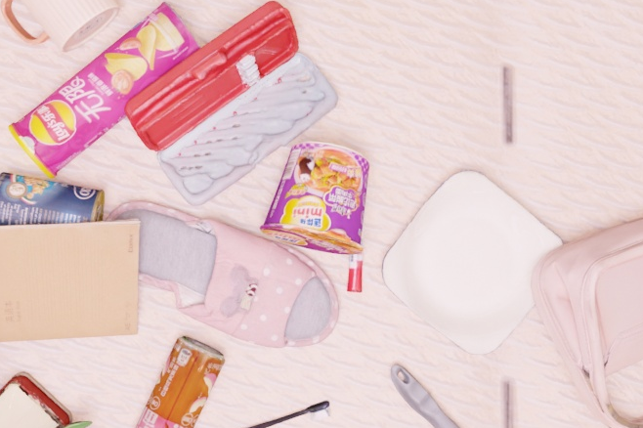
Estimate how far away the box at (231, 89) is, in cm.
93.9
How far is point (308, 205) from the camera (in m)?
0.892
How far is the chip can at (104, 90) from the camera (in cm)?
94.5
